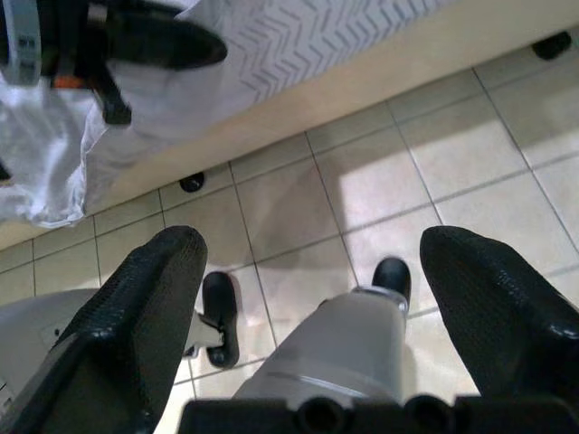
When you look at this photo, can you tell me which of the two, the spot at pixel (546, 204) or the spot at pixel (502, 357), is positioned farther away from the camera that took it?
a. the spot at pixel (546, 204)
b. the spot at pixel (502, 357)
a.
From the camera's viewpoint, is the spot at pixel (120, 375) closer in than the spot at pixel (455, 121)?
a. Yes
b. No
a.
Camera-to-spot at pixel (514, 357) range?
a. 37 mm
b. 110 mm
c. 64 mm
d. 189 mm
c.
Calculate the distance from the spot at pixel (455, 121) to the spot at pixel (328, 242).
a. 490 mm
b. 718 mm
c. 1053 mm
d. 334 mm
d.
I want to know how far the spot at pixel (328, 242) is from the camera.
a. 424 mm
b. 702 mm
b.
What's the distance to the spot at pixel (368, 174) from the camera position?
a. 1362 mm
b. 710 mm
b.
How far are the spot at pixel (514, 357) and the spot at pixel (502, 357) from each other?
3 mm
